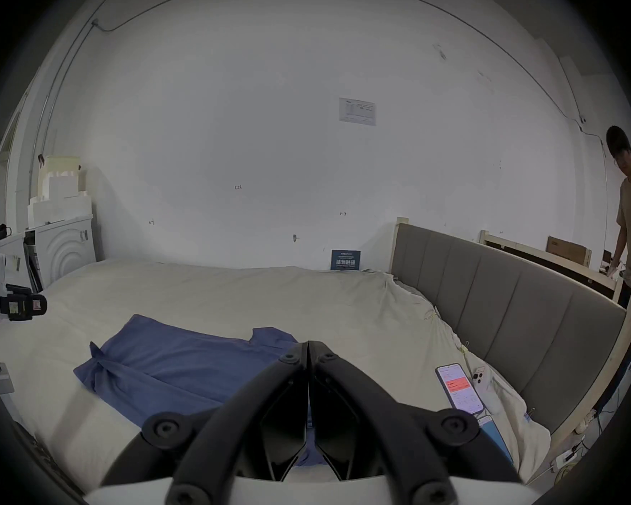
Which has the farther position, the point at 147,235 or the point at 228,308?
the point at 147,235

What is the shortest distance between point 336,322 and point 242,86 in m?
1.372

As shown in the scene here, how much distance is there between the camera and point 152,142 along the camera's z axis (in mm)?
937

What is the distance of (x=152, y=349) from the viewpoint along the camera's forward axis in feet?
1.277

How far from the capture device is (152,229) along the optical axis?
1.076m

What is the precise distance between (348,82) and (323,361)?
1419 millimetres

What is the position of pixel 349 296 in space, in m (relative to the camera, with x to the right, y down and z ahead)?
(0.144, 0.182, 0.830)

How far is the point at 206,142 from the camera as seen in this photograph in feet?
3.252

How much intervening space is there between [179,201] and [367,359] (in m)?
1.290

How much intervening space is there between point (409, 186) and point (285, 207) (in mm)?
771

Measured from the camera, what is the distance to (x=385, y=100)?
100.1cm

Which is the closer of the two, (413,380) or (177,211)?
(413,380)

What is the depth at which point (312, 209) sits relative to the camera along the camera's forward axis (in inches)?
44.95

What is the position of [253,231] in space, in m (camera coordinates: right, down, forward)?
(-0.357, -0.123, 1.141)

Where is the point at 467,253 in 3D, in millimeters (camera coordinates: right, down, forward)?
(493, 3, 545)

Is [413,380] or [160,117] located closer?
[413,380]

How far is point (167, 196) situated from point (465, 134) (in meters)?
2.112

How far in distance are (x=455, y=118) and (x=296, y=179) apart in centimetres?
125.2

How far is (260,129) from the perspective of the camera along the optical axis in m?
1.007

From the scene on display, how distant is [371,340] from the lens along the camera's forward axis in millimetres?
542

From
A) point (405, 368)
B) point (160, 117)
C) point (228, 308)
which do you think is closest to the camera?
point (405, 368)

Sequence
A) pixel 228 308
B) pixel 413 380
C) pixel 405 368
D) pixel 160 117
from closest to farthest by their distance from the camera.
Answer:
1. pixel 413 380
2. pixel 405 368
3. pixel 228 308
4. pixel 160 117

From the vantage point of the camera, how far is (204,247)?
1134mm
